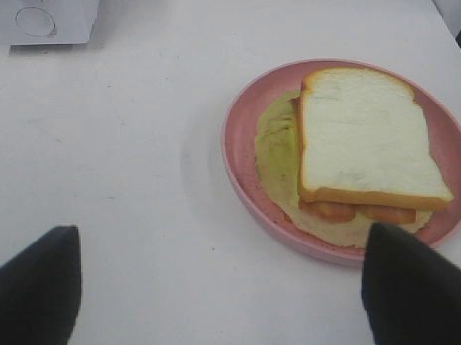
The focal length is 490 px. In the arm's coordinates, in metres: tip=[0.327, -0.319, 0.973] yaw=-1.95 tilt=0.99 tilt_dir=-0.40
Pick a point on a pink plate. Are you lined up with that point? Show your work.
Pink plate: pixel (452, 153)
Where the gripper would land if lowered vertically: below the picture
Offset right in the picture ≈ 0.211 m
Offset up in the picture ≈ 0.189 m
Picture right, in the arm's axes = (cos(yaw), sin(yaw)) = (cos(-1.95), sin(-1.95)) = (-0.370, -0.929)
Picture up, in the arm's axes = (-sin(yaw), cos(yaw)) = (0.929, -0.370)
Move = offset right · picture right + offset up · picture up = 0.211 · (-0.370, -0.929) + 0.189 · (0.929, -0.370) = (0.098, -0.266) m
Goal = tip + move = (0.327, -0.319) + (0.098, -0.266) = (0.425, -0.585) m
Distance to move = √(0.098² + (-0.266)²) = 0.283 m
Lined up (within 0.02 m)? 0.283 ≥ 0.02, so no
